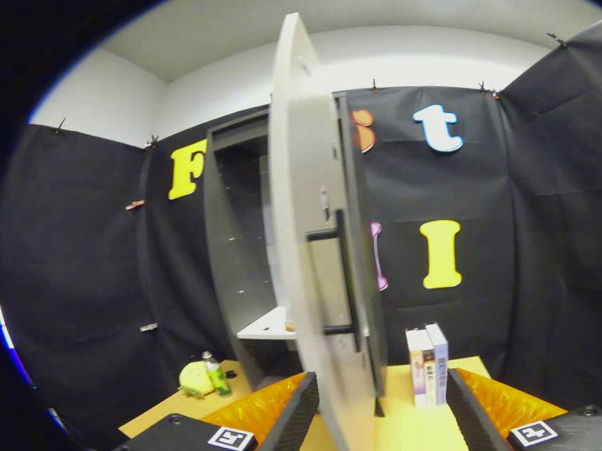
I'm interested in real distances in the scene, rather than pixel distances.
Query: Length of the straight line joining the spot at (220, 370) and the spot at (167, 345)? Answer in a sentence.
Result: The spot at (220, 370) and the spot at (167, 345) are 58.1 cm apart.
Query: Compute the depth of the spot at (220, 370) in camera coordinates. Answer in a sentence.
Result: From the lens, the spot at (220, 370) is about 74.4 cm away.
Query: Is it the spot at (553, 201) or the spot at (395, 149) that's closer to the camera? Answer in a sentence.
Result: Comparing the spot at (553, 201) with the spot at (395, 149), the nearer to the camera is the spot at (553, 201).
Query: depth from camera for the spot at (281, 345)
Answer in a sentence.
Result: The spot at (281, 345) lies at roughly 81.7 cm from the camera.
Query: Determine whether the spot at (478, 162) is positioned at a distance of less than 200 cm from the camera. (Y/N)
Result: Y
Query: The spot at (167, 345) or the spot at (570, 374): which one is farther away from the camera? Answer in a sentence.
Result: Seen from the camera, of the spot at (167, 345) and the spot at (570, 374) the further one is the spot at (167, 345).
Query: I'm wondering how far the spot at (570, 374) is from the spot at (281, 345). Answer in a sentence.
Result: The estimated distance from the spot at (570, 374) to the spot at (281, 345) is 103.0 cm.
